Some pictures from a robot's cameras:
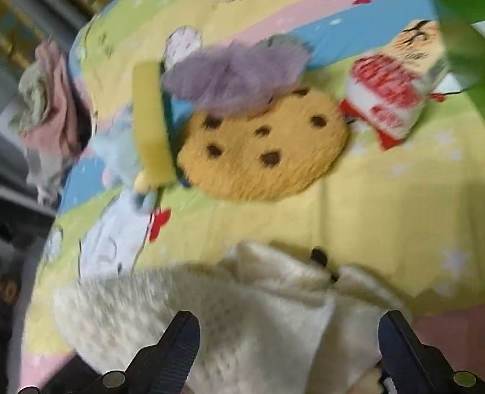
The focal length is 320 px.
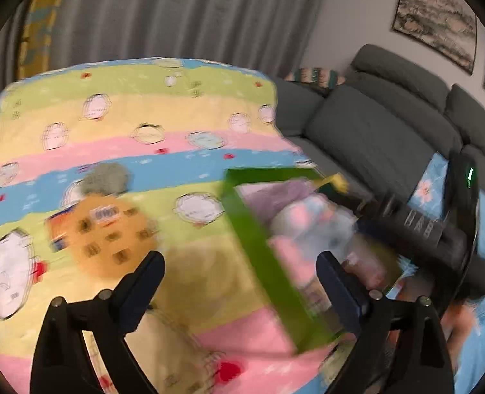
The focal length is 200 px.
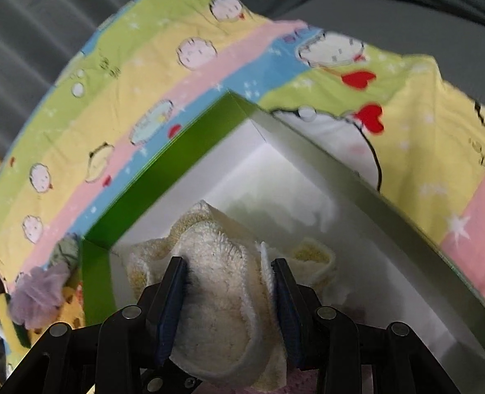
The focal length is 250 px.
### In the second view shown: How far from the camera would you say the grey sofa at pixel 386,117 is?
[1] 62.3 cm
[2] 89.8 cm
1

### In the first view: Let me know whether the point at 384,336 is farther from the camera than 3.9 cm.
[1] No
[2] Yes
2

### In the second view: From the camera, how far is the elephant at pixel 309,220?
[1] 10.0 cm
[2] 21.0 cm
2

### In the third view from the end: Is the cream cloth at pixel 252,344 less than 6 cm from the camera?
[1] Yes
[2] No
2

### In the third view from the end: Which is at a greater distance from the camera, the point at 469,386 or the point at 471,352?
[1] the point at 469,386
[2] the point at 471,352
2

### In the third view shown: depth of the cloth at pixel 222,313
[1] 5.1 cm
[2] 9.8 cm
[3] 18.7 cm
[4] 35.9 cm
2

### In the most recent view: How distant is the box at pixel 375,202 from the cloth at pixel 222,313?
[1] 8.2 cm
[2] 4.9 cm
1

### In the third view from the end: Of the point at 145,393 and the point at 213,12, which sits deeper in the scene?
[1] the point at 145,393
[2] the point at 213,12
2

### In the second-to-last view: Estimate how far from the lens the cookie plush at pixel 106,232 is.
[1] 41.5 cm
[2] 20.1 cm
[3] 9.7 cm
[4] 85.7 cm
2

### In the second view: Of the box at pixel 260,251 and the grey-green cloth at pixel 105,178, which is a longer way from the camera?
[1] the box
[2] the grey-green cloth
2

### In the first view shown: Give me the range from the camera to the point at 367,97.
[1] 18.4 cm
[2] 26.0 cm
1

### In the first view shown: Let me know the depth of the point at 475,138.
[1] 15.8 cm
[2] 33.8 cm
1

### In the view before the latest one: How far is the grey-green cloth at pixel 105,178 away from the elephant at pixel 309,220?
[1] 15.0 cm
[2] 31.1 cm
2

